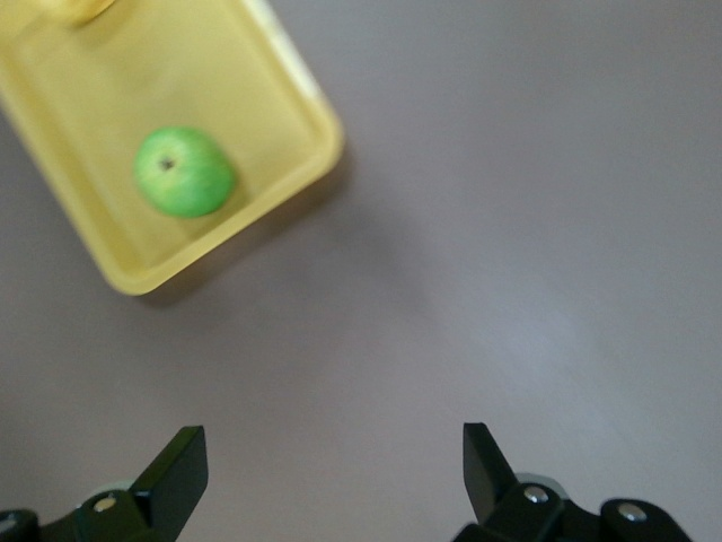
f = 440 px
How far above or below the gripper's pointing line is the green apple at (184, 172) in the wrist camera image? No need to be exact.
Looks like 119 mm up.
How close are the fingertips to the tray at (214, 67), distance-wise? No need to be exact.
385 mm away.
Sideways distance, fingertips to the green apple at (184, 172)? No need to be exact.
Roughly 134 mm left for the green apple at (184, 172).
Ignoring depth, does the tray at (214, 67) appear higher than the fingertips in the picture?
Yes.
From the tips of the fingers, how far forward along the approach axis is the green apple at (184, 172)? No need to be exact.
208 mm from the fingertips.
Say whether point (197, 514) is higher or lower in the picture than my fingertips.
In the picture, point (197, 514) appears lower than the fingertips.
